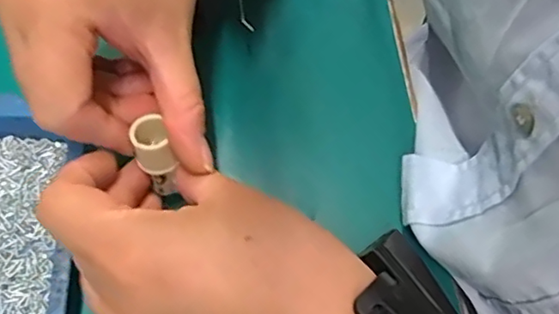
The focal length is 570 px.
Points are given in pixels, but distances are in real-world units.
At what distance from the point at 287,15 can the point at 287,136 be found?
0.078 meters

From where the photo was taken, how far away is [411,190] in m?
0.267

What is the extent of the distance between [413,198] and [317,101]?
0.267 feet

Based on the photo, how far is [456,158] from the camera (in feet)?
0.917

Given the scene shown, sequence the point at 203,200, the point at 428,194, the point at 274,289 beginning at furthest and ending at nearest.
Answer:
the point at 428,194, the point at 203,200, the point at 274,289

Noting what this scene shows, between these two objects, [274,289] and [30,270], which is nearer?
[274,289]

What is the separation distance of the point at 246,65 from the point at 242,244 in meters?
0.152

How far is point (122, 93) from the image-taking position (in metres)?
0.255

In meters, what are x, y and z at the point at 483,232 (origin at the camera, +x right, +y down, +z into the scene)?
(0.081, 0.030, 0.228)

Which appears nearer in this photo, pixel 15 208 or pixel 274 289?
pixel 274 289

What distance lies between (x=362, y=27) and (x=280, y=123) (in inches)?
3.07

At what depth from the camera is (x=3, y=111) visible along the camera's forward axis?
10.90 inches

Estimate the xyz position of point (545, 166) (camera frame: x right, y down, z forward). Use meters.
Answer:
(0.090, 0.003, 0.195)

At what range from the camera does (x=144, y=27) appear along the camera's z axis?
8.94 inches

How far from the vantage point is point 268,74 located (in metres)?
0.317

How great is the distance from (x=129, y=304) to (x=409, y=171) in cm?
14.7

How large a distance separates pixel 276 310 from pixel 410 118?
162mm

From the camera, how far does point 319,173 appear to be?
0.967 feet

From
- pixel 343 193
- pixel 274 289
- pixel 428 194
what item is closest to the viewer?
pixel 274 289

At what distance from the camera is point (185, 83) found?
9.30 inches

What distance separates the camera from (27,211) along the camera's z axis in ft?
0.884

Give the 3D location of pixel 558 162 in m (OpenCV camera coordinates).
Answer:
(0.092, 0.002, 0.189)

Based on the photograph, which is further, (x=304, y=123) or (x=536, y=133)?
(x=304, y=123)
